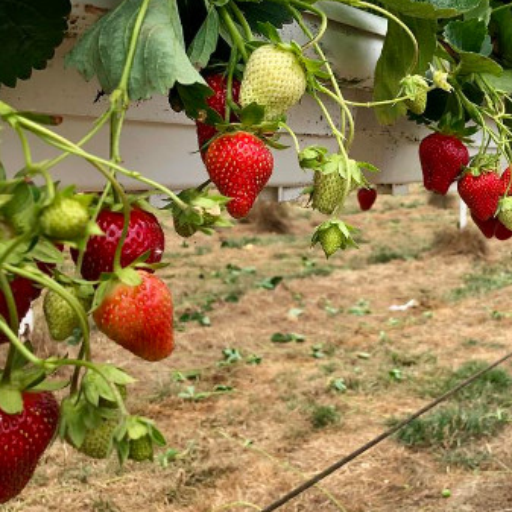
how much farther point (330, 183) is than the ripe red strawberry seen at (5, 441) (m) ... 0.09
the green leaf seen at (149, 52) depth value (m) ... 0.43
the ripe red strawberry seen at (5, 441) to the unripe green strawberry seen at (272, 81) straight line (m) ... 0.17
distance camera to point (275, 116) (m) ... 0.47
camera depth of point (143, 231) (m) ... 0.43
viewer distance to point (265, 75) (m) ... 0.46
